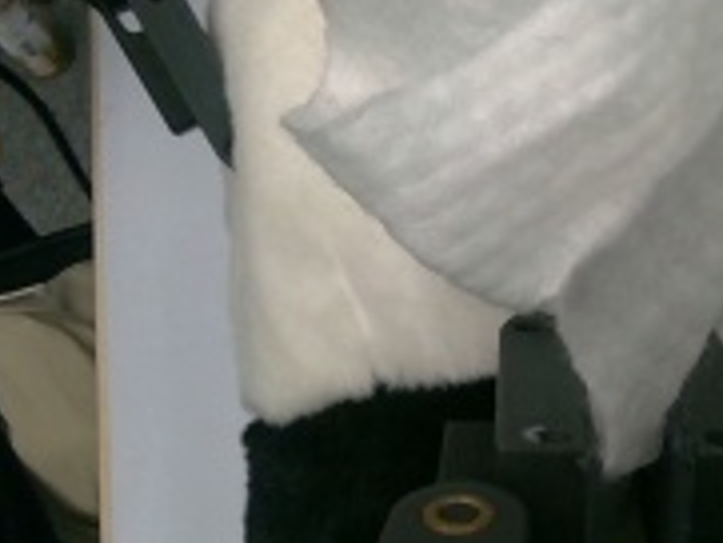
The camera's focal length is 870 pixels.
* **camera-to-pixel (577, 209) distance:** 86 mm
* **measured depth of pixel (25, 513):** 374 mm
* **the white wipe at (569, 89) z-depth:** 81 mm
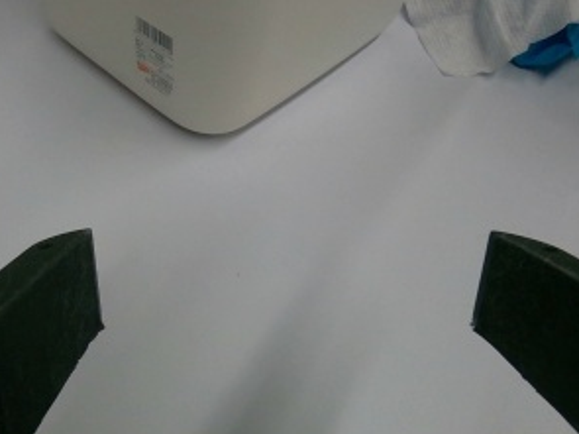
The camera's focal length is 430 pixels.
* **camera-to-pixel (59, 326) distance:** 75 mm
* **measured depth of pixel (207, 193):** 225 mm
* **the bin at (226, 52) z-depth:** 194 mm
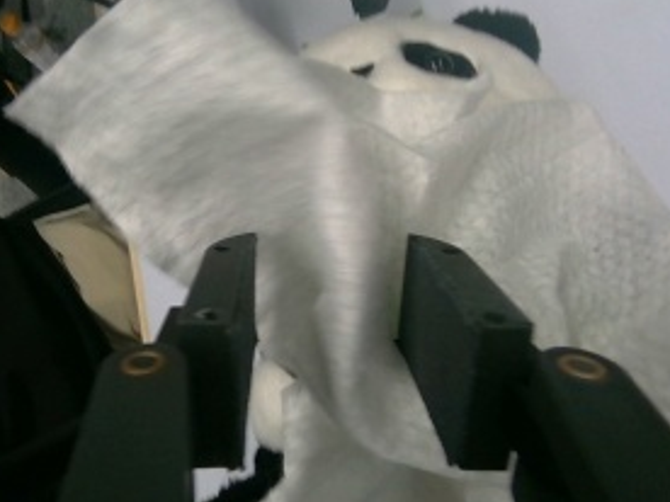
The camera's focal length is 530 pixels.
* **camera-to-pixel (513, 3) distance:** 287 mm
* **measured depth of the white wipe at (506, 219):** 133 mm
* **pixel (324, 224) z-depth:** 113 mm
